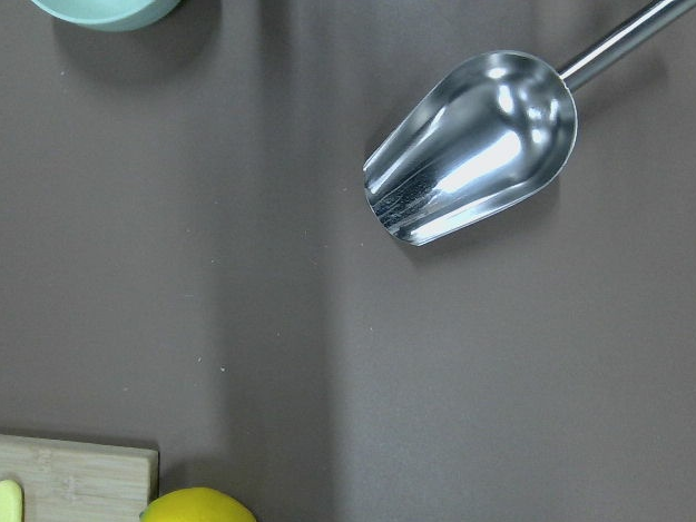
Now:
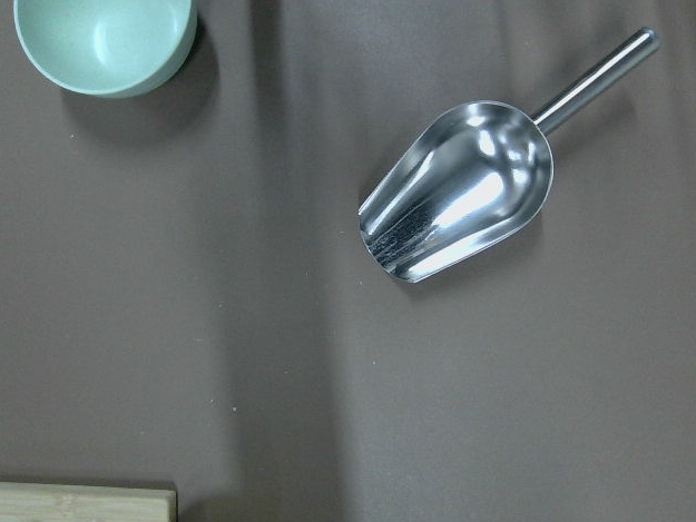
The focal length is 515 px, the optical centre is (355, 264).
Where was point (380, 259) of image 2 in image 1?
[383, 220]
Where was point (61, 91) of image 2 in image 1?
[53, 21]
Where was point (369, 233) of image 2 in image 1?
[372, 191]
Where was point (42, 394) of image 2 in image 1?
[23, 344]
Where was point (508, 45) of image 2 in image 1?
out of view
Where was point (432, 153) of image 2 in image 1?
[446, 107]
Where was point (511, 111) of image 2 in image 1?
[535, 64]
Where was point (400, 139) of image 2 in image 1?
[412, 92]
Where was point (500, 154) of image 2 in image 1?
[519, 112]
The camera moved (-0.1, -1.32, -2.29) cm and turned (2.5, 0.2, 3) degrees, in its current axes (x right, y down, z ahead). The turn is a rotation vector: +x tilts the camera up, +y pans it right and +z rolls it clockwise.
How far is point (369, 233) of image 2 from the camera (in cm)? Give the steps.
Match in image 1: (372, 191)
Lens distortion: small
With the camera's turn undone = (372, 191) rotated by (-2.5, -0.2, -3) degrees = (367, 213)
Shift in y = 213 - 233 = -20 px
Pixels from centre = 213 - 264 = -51 px
Depth = (focal length · move down - pixels from centre · move ahead) / shift = (515 · (-1.32) - (-51) · (-2.29)) / (-20) = (-679.8 - 116.79) / (-20) = -796.59 / (-20) = 39.8 cm
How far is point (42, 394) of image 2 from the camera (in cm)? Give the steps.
Match in image 1: (23, 344)
Lens distortion: small
With the camera's turn undone = (23, 344) rotated by (-2.5, -0.2, -3) degrees = (23, 385)
Shift in x = 23 - 42 = -19 px
Pixels from centre = 23 - 355 = -332 px
Depth = (focal length · move right - pixels from centre · move ahead) / shift = (515 · (-0.1) - (-332) · (-2.29)) / (-19) = (-51.5 - 760.28) / (-19) = -811.78 / (-19) = 42.7 cm
